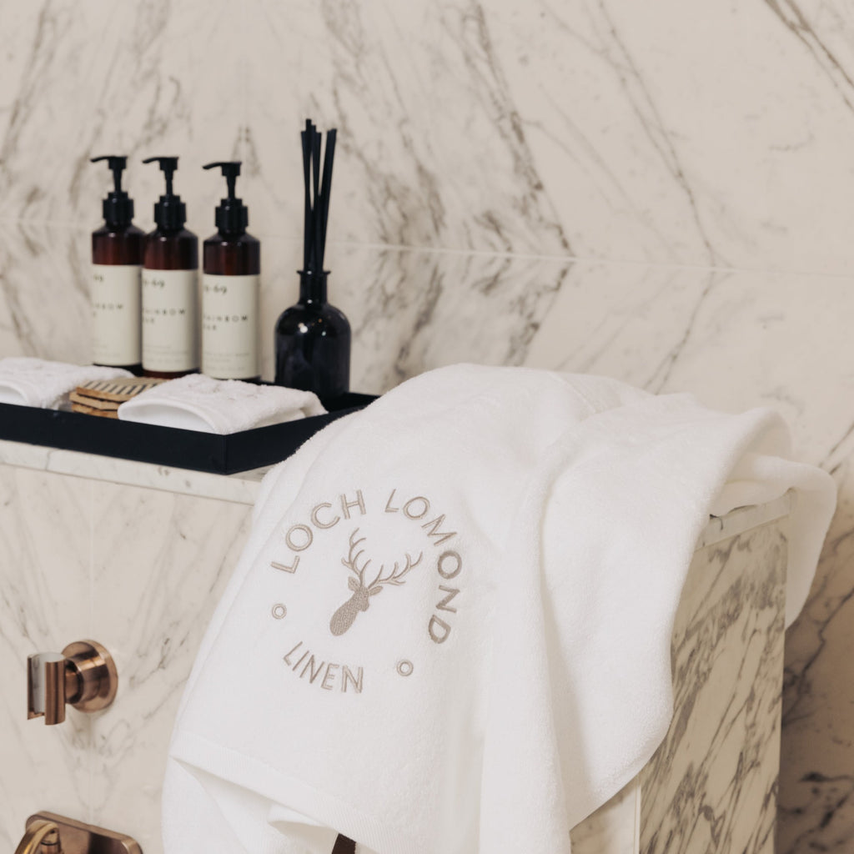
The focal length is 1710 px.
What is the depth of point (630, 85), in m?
1.536
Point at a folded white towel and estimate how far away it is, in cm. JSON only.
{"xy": [218, 404], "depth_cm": 140.3}
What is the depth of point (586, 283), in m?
1.583
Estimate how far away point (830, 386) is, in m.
1.494
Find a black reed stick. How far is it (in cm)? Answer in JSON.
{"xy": [316, 193], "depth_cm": 154.2}
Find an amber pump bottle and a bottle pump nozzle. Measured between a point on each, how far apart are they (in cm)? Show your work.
Amber pump bottle: pixel (170, 287), depth ≈ 160.0 cm
Bottle pump nozzle: pixel (230, 205), depth ≈ 156.5 cm
Offset in the image plane ≈ 9.5 cm
Depth offset = 160.0 - 156.5 = 3.5 cm
Distance = √(offset in the image plane² + depth offset²) = √(9.5² + 3.5²) = 10.1 cm
